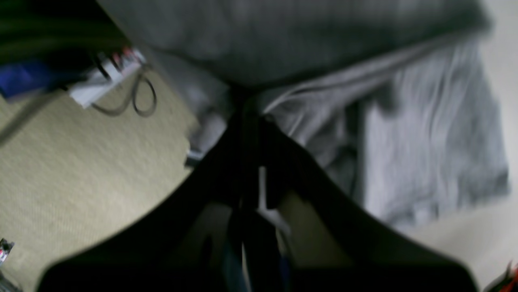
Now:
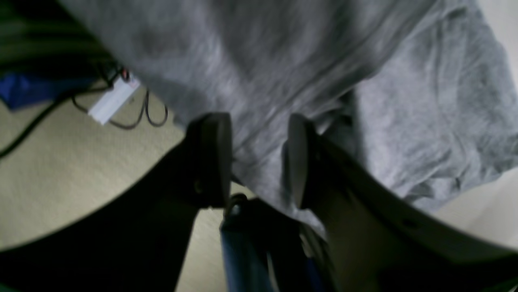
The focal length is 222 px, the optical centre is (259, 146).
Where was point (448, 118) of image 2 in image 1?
[437, 158]
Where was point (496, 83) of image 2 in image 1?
[481, 131]
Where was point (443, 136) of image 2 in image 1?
[431, 175]
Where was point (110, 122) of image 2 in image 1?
[92, 106]
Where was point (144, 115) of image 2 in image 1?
[130, 103]
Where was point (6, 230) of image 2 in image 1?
out of view
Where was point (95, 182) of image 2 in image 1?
[69, 166]
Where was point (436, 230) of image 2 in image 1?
on the gripper
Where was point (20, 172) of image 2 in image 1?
out of view
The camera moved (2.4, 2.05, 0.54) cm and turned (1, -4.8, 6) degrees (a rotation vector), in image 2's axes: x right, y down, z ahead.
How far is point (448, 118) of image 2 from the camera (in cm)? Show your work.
In image 1: (437, 158)
Lens distortion: small
Without the rotation = (437, 158) rotated by (-1, 4.8, -6) degrees = (470, 142)
Shift in y = 142 - 118 = 24 px
Pixels from centre = 142 - 146 = -4 px
Depth = (focal length · move down - pixels from centre · move ahead) / shift = (222 · 2.05 - (-4) · 0.54) / 24 = (455.1 - (-2.16)) / 24 = 457.26 / 24 = 19.1 cm
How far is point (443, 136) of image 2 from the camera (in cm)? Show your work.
In image 1: (431, 175)
Lens distortion: small
Without the rotation = (431, 175) rotated by (-1, 4.8, -6) degrees = (466, 161)
Shift in y = 161 - 136 = 25 px
Pixels from centre = 161 - 146 = 15 px
Depth = (focal length · move down - pixels from centre · move ahead) / shift = (222 · 2.05 - 15 · 0.54) / 25 = (455.1 - 8.1) / 25 = 447 / 25 = 17.9 cm
